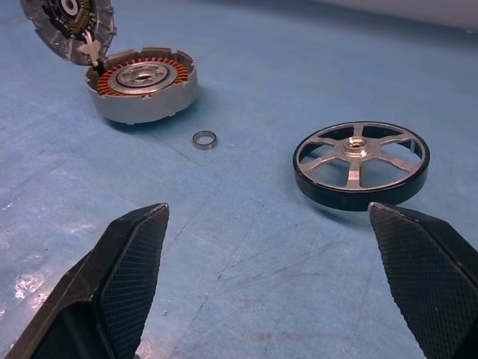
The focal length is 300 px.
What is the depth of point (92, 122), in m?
0.265
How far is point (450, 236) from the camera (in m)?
0.071
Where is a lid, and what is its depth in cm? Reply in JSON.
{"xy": [77, 28], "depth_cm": 25.3}
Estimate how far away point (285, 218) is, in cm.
19.3
